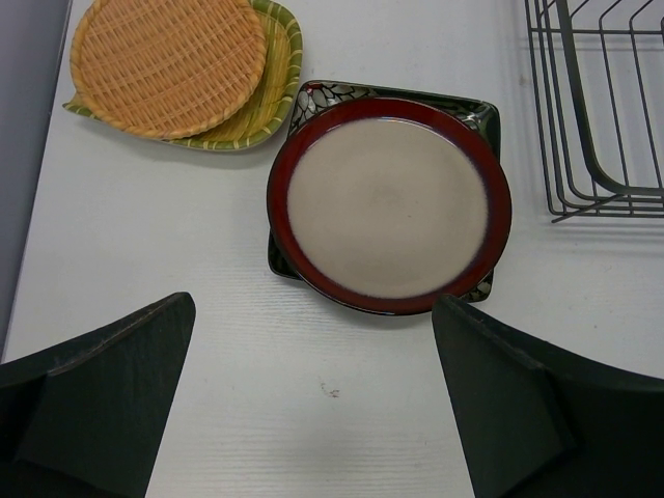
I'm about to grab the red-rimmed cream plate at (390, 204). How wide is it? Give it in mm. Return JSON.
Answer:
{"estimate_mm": 200}
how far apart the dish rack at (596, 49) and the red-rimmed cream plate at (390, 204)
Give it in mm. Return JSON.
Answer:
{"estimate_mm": 282}
